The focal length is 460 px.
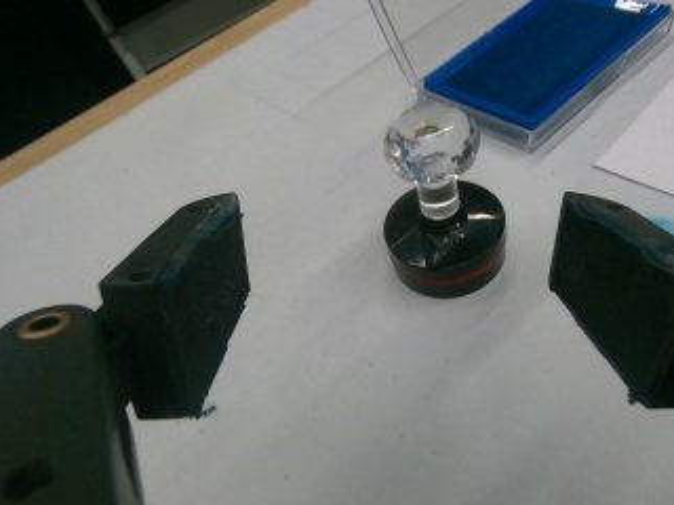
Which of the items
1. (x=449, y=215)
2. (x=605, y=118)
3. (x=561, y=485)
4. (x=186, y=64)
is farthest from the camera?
(x=186, y=64)

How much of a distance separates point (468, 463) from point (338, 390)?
5.7 centimetres

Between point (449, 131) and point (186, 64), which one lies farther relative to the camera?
point (186, 64)

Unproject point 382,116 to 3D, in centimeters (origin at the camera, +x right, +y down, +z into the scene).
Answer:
(3.0, -8.8, 29.6)

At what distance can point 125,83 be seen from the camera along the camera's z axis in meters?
1.612

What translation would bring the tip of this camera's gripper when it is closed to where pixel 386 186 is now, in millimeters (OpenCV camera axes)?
(13, -32, 145)

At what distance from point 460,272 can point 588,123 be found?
0.128m

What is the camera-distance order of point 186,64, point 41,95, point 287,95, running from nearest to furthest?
point 287,95 → point 186,64 → point 41,95

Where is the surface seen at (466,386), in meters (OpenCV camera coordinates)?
(0.049, 0.051, 0.170)

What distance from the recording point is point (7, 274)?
300 mm

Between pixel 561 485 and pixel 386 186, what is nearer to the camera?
pixel 561 485

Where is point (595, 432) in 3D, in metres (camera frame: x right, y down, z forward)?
(0.087, 0.061, 0.147)

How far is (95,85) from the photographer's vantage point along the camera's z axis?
157.6 cm

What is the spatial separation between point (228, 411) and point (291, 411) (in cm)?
2.8

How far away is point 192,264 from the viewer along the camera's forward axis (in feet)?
0.282

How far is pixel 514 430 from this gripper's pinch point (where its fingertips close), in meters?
0.095

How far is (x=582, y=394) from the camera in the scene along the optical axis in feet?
0.509

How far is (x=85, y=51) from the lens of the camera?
150.2 cm

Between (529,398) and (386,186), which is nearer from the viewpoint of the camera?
(529,398)

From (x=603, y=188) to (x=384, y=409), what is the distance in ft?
0.479

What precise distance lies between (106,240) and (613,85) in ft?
1.041

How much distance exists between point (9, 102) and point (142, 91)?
1.333 m

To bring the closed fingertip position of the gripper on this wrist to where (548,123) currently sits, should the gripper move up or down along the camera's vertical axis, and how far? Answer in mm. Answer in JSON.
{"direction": "up", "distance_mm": 64}

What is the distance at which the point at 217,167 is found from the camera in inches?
12.24

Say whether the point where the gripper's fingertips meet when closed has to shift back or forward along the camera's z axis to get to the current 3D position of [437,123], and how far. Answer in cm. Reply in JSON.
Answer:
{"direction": "forward", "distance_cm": 5.2}

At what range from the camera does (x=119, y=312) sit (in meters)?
0.077

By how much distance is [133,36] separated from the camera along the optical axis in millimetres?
1550
